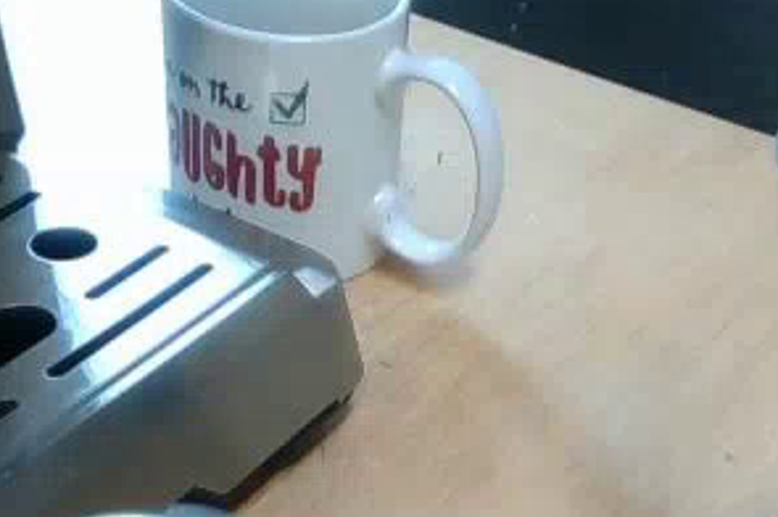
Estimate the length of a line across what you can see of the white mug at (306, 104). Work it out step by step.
True size ≈ 10.7 cm
Opposite edges: (167, 111), (486, 97)
Size in the image = √((486 − 167)² + (111 − 97)²) = 319 px
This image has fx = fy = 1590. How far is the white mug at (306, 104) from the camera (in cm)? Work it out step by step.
Depth = focal length × true size / size in the image = 1590 × 10.7 / 319 = 53.3 cm
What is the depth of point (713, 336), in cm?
56.2
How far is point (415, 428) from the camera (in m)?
0.502
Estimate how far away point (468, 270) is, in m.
0.577
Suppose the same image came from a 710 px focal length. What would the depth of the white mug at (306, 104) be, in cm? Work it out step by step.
Depth = focal length × true size / size in the image = 710 × 10.7 / 319 = 23.8 cm
